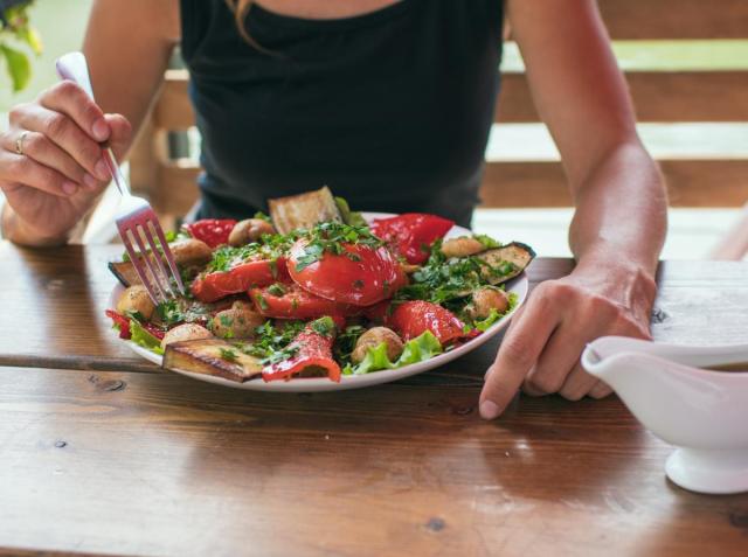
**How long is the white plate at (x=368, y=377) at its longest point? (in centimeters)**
24.8 cm

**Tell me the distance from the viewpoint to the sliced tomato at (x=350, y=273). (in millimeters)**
886 mm

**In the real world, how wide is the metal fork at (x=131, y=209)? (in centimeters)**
2.8 cm

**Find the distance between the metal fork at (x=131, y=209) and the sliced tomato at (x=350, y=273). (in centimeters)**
19.5 cm

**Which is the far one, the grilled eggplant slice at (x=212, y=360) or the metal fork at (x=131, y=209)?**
the metal fork

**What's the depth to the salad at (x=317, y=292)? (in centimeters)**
88.7 cm

